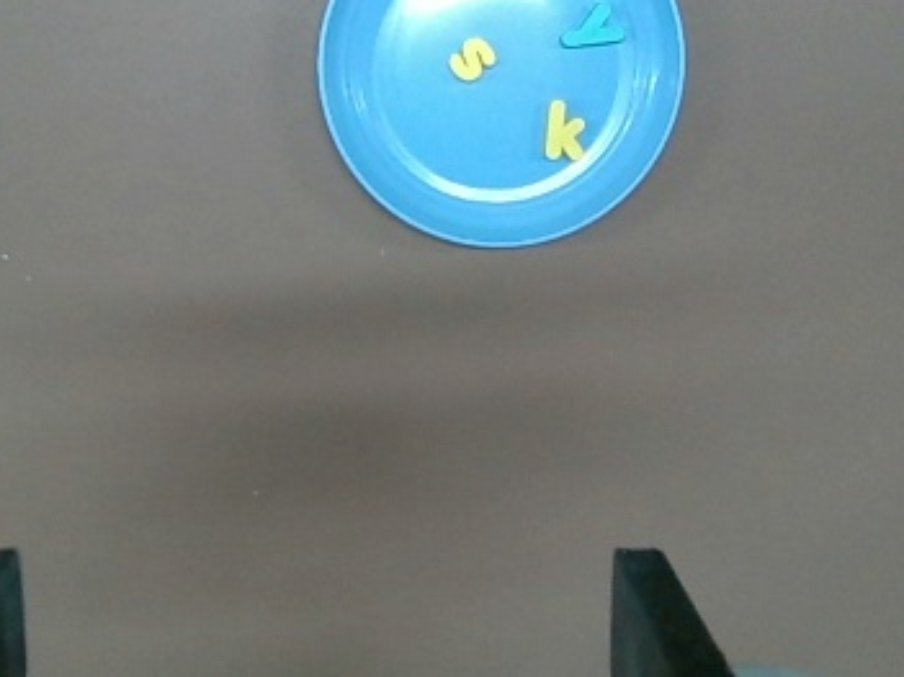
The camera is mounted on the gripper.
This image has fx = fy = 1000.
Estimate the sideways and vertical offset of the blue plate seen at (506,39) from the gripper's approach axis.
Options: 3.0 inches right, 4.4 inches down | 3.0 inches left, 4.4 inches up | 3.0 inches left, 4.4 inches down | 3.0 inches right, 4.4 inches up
3.0 inches right, 4.4 inches up
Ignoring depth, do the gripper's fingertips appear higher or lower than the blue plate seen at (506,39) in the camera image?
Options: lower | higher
lower
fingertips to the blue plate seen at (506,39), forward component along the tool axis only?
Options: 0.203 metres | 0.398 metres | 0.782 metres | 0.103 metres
0.398 metres
